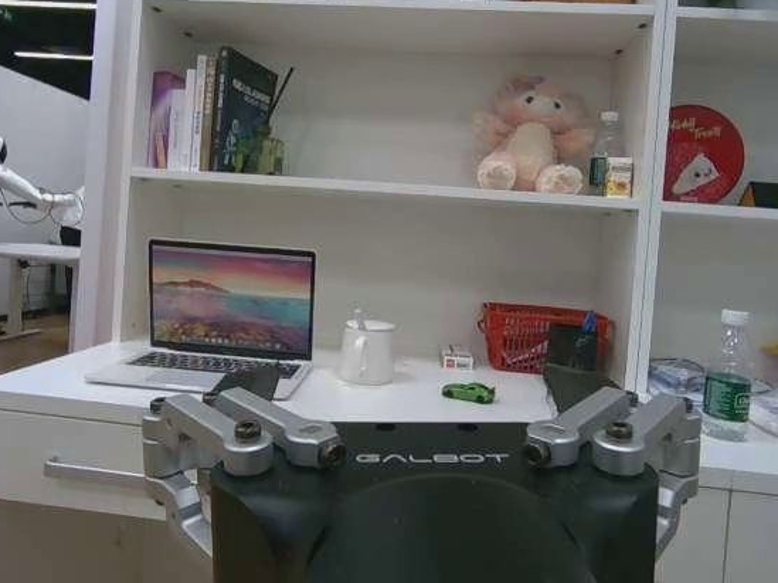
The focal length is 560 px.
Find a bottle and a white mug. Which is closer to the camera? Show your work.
Bottle: at (727, 383), depth ≈ 75.3 cm
White mug: at (366, 363), depth ≈ 91.1 cm
Comparison: 75.3 < 91.1
Closer to the camera: bottle
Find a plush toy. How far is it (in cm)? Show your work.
Location: (536, 129)
Edge pixels: (478, 131), (593, 137)
Size in the image = √((593 - 478)² + (137 - 131)²) = 115 px
True size ≈ 22.6 cm
Depth = focal length × true size / size in the image = 560 × 22.6 / 115 = 110.1 cm
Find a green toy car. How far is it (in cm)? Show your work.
Location: (475, 392)
Edge pixels: (442, 393), (495, 393)
Size in the image = 495 - 442 = 53 px
True size ≈ 8.1 cm
Depth = focal length × true size / size in the image = 560 × 8.1 / 53 = 85.6 cm
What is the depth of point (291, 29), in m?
1.17
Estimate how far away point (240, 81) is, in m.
1.16
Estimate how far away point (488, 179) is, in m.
1.04
